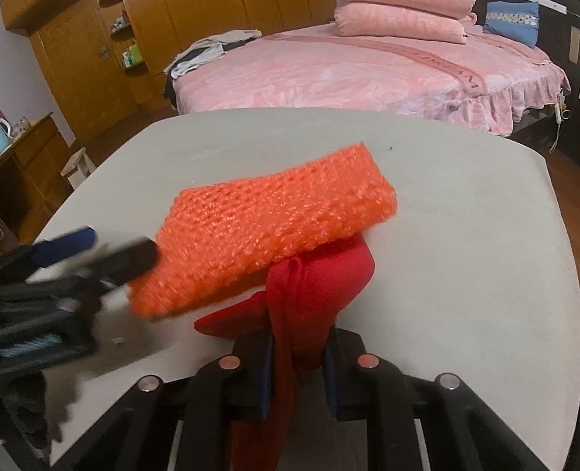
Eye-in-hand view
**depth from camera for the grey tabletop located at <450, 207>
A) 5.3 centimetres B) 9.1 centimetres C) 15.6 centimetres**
C

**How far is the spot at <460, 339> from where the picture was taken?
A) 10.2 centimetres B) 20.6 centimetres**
A

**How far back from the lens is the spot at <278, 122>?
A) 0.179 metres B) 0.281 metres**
B

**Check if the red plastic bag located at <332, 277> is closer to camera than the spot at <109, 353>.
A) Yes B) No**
A

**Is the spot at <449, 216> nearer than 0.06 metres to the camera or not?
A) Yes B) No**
B

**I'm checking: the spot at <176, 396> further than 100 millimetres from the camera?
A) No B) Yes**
A

